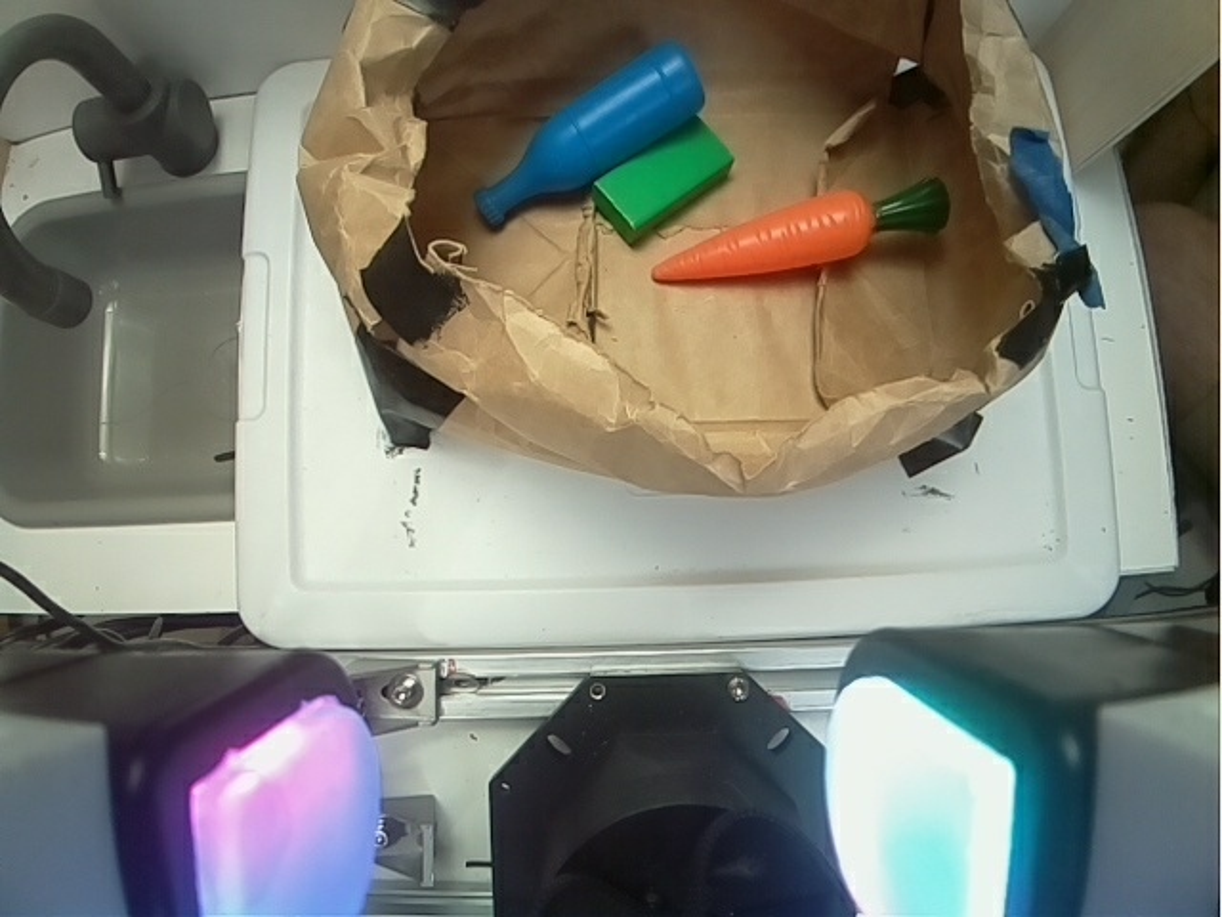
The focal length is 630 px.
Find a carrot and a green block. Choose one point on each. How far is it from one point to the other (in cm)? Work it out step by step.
Carrot: pixel (829, 228), depth ~ 26.5 cm
Green block: pixel (646, 190), depth ~ 28.0 cm
Difference across the image ~ 8.0 cm
Depth difference = 28.0 - 26.5 = 1.5 cm
Distance = sqrt(difference across the image**2 + depth difference**2) = sqrt(8.0**2 + 1.5**2) = 8.1 cm
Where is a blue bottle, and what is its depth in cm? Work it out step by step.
Location: (655, 94)
Edge pixels: (479, 211), (694, 68)
Span in the image = sqrt((694 - 479)**2 + (211 - 68)**2) = 258 px
Actual span ~ 11.1 cm
Distance = focal length * actual span / span in the image = 630 * 11.1 / 258 = 27.1 cm
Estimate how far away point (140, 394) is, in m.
0.339
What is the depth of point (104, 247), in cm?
34.2
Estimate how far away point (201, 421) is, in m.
0.336
